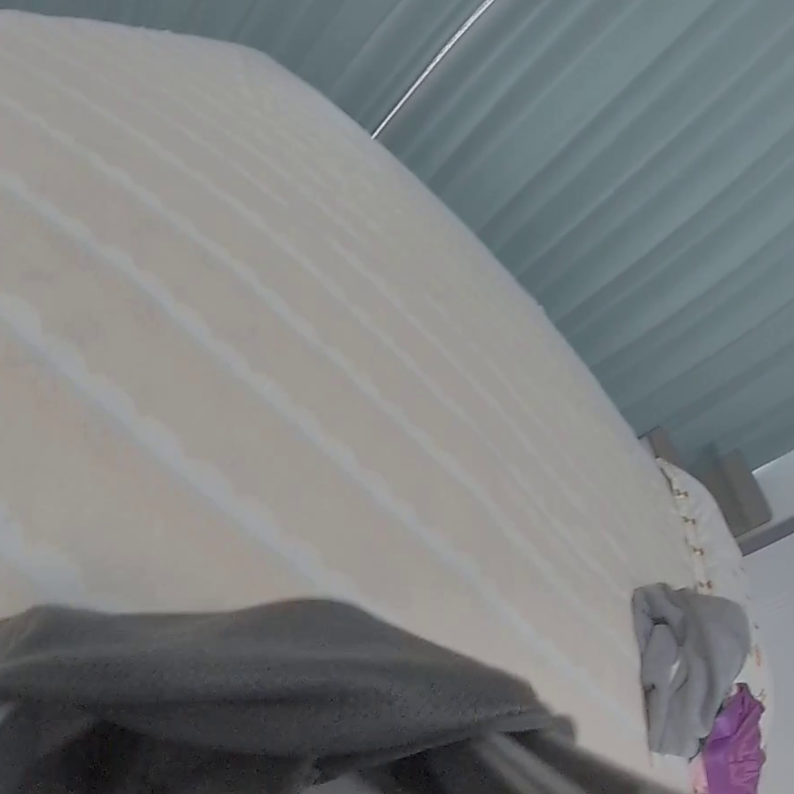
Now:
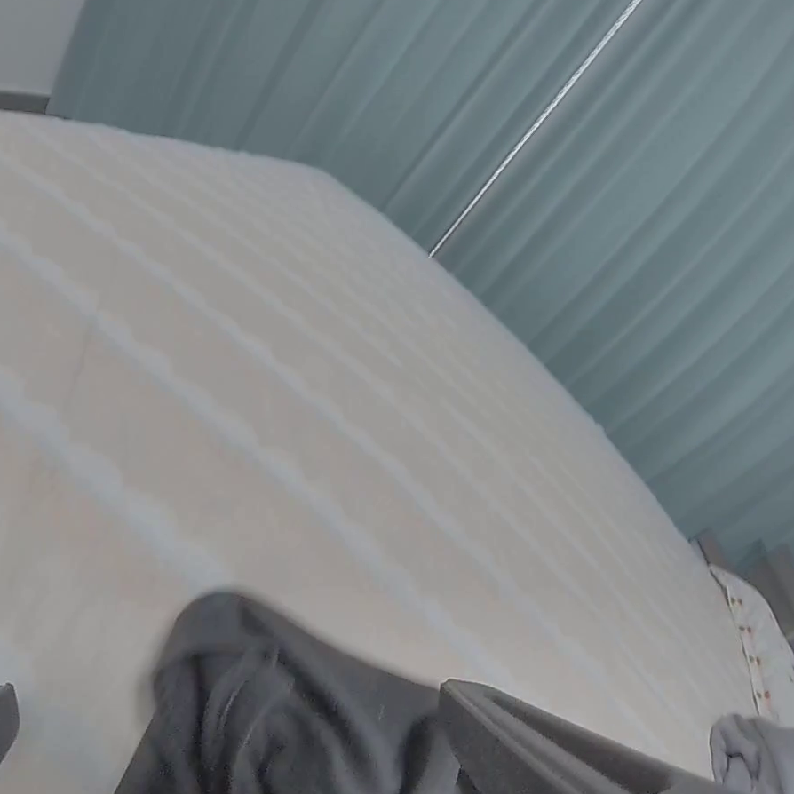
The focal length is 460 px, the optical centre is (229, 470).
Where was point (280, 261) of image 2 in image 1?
[172, 111]
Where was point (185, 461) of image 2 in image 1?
[19, 240]
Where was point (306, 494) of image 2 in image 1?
[137, 272]
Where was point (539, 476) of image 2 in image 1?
[440, 315]
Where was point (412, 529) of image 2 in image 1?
[254, 315]
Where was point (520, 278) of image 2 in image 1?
[471, 161]
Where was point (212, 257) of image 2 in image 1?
[95, 105]
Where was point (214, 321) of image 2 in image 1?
[79, 150]
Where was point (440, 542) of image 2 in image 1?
[287, 331]
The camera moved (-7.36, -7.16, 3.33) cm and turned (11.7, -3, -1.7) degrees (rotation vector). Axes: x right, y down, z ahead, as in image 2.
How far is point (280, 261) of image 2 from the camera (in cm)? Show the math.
Match in image 1: (172, 111)
Lens distortion: too large to triangulate
Estimated depth ≈ 41.4 cm
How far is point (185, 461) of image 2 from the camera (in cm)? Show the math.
Match in image 1: (19, 240)
Lens distortion: too large to triangulate
Estimated depth ≈ 20.0 cm
